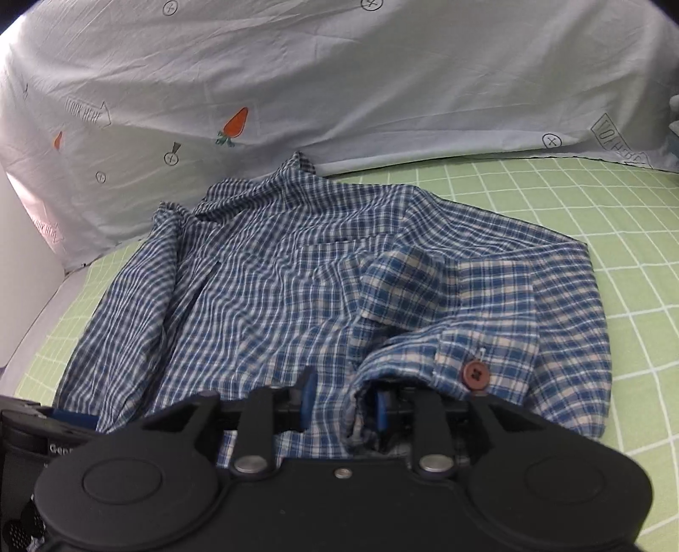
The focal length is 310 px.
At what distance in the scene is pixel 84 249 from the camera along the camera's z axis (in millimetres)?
611

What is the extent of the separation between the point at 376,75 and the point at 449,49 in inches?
4.01

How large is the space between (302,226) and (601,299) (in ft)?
0.980

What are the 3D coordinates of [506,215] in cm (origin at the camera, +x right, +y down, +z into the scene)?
(14.0, -6.9, 24.5)

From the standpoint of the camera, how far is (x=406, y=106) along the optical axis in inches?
14.13

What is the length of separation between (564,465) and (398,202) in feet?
0.862

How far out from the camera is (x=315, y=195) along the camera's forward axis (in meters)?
0.343

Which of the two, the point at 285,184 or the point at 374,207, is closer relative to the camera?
the point at 374,207

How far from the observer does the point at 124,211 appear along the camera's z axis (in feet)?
1.674

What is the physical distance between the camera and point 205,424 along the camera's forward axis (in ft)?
0.235

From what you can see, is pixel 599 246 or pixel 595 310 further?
pixel 599 246

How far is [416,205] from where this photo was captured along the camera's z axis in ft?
0.893

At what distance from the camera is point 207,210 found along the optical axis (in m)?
0.409

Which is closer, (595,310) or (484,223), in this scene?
(595,310)

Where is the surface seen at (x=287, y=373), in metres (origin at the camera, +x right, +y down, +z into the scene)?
(-0.036, 0.048, 0.189)

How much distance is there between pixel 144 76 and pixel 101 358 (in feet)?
1.372

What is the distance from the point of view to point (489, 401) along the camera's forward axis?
0.080 meters

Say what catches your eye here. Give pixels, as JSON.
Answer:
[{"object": "sleeve cuff", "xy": [488, 340]}]
